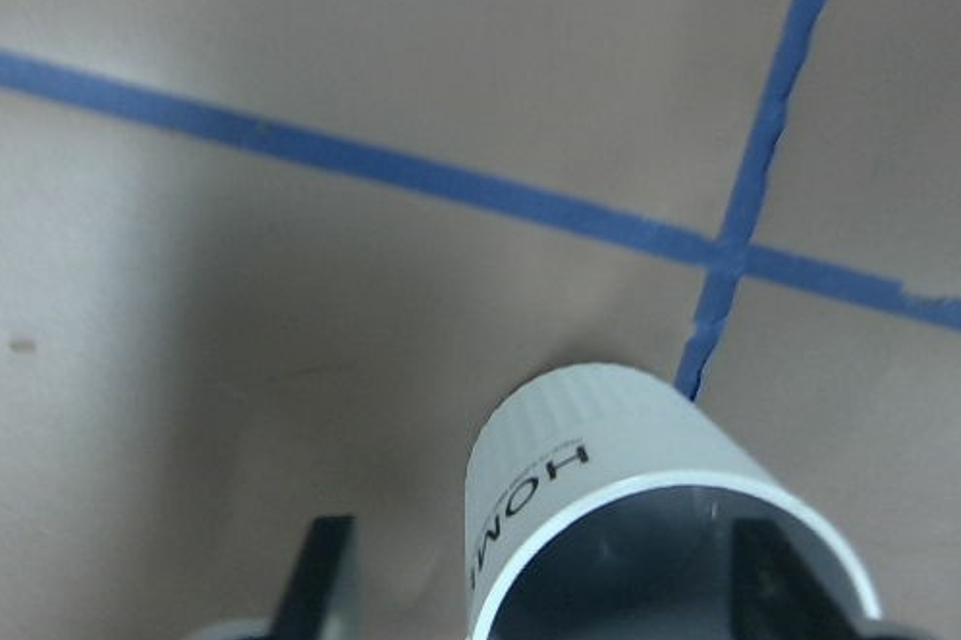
[request] Is the closest approach of the TCP's axis to the cup within 4cm?
(1) No (2) Yes
[reply] (2)
[request] What's the approach-axis offset to the cup from the fingertips?
[reply] 1.4cm
